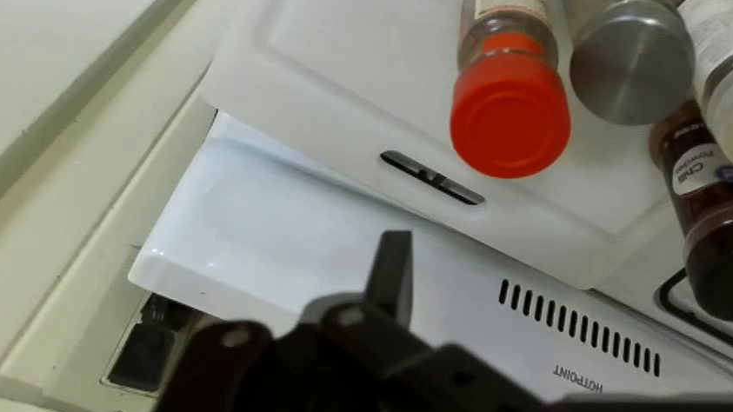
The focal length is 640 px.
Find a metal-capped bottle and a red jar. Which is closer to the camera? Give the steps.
Metal-capped bottle: pixel (629, 30), depth ≈ 22.2 cm
Red jar: pixel (509, 25), depth ≈ 25.1 cm
Comparison: 22.2 < 25.1
Closer to the camera: metal-capped bottle
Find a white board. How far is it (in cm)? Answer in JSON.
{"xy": [387, 47], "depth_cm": 33.3}
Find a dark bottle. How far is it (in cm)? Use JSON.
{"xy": [711, 203], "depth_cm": 29.0}
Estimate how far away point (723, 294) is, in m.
0.276
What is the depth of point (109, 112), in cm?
49.2
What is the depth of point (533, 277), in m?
0.477
